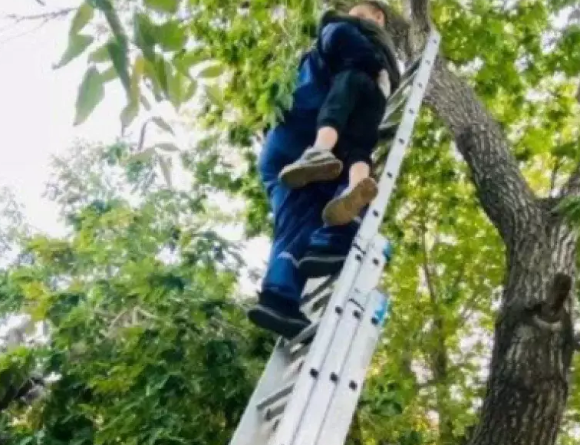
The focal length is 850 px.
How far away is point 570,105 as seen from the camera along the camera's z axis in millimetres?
7077

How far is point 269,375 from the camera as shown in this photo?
2.87 m

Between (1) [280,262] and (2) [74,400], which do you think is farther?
(2) [74,400]

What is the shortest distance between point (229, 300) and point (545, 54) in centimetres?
325

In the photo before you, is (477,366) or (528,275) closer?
(528,275)

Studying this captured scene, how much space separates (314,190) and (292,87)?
22.6 inches

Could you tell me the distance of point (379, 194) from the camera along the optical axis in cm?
304

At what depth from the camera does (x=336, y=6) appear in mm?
5536

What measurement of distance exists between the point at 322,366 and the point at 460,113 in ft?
10.7

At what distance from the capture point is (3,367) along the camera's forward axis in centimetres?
437

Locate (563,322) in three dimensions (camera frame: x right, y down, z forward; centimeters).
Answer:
(132, 48, 412)

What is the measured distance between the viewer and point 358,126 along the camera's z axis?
3449mm

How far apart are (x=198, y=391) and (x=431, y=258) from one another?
4.44 m

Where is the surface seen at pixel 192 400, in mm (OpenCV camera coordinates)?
(-462, 842, 4034)

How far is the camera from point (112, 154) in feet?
23.9

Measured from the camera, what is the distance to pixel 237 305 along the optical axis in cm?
443

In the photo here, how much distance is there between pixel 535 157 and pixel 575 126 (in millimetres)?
457

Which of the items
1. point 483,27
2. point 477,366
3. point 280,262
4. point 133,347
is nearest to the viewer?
point 280,262

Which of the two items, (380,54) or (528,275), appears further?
(528,275)

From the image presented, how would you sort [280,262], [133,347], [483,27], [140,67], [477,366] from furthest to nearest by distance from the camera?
[477,366], [483,27], [133,347], [280,262], [140,67]

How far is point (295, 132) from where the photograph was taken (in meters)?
3.79

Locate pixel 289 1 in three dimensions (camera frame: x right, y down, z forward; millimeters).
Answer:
(-2, -1194, 4570)

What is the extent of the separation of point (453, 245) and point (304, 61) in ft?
14.2
